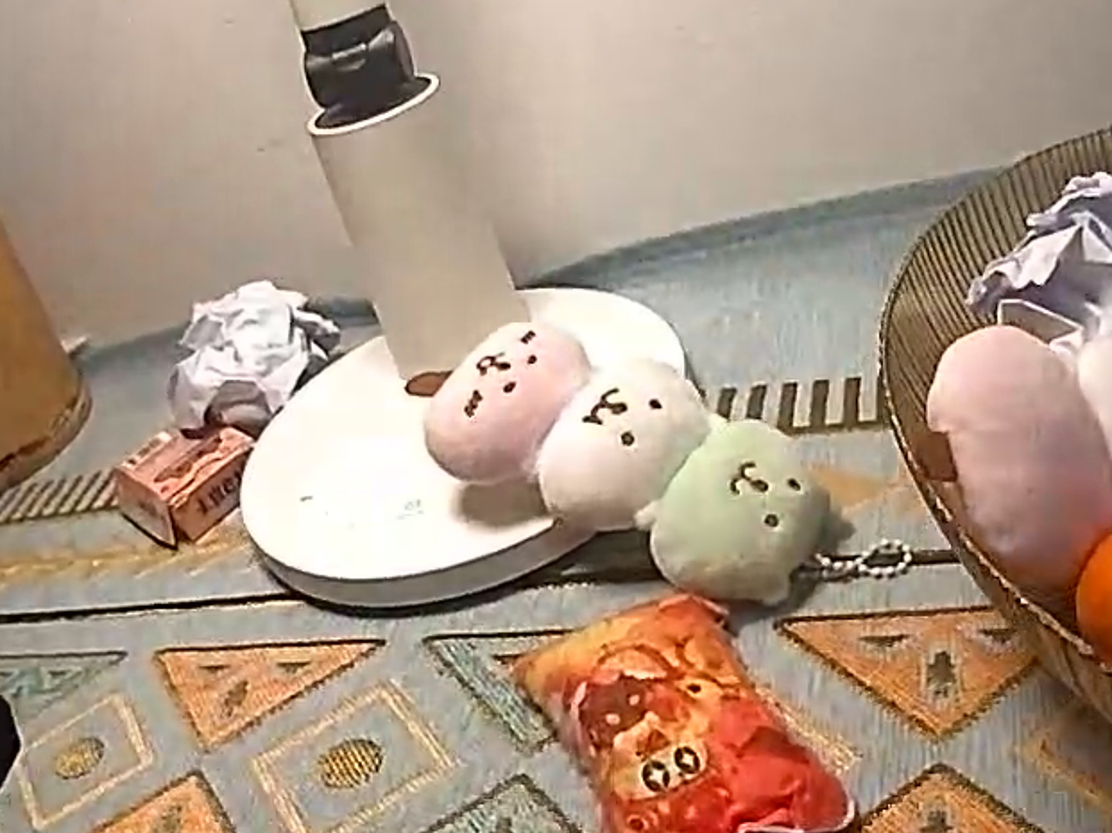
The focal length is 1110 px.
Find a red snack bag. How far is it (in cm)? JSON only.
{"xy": [695, 765], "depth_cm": 22.9}
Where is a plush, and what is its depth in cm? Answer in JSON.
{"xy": [1014, 418], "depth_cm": 20.7}
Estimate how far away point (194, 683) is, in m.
0.320
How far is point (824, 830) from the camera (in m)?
0.224
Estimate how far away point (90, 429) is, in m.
0.469
